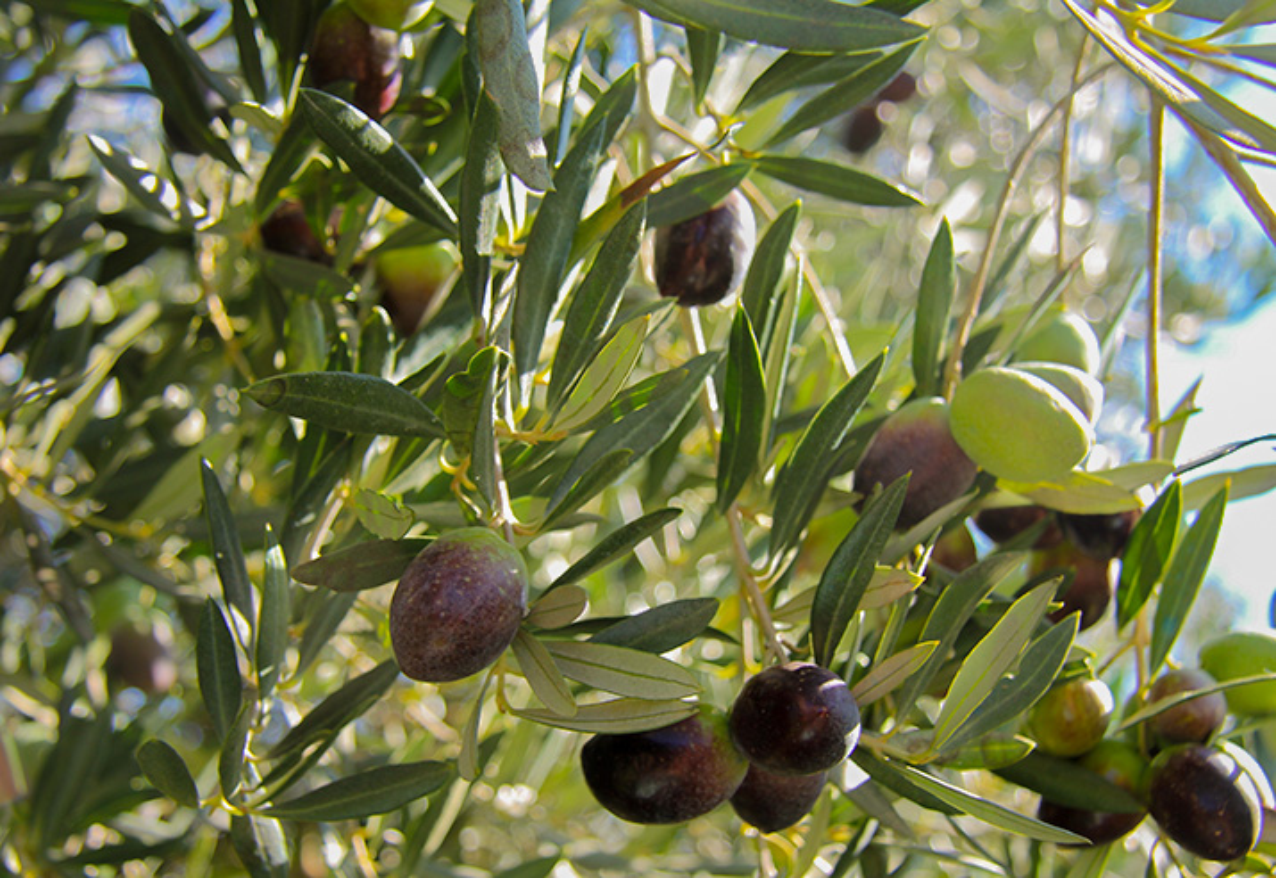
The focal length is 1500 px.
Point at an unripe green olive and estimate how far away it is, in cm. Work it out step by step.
Position in the image: (1071, 718)
Endpoints: (1037, 743), (1110, 689)
Span in pixels = sqrt((1110 - 1037)^2 + (743 - 689)^2) = 91 px
Real span: about 1.4 cm
Depth = focal length * real span / span in pixels = 1500 * 1.4 / 91 = 23.1 cm
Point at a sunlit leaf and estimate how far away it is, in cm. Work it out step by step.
Position in the image: (1185, 577)
Endpoints: (1150, 670), (1225, 484)
Span in pixels = sqrt((1225 - 1150)^2 + (670 - 484)^2) = 201 px
Real span: about 3.1 cm
Depth = focal length * real span / span in pixels = 1500 * 3.1 / 201 = 23.1 cm
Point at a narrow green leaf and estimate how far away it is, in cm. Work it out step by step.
Position in the image: (563, 223)
Endpoints: (523, 395), (630, 70)
Span in pixels = sqrt((630 - 523)^2 + (395 - 70)^2) = 342 px
Real span: about 4.5 cm
Depth = focal length * real span / span in pixels = 1500 * 4.5 / 342 = 19.7 cm
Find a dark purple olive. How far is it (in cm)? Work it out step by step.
Position in the image: (664, 770)
Endpoints: (586, 780), (743, 759)
Span in pixels = sqrt((743 - 586)^2 + (780 - 759)^2) = 158 px
Real span: about 2.2 cm
Depth = focal length * real span / span in pixels = 1500 * 2.2 / 158 = 20.9 cm
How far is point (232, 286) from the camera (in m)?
0.30
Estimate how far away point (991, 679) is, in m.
0.20
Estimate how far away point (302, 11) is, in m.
0.23
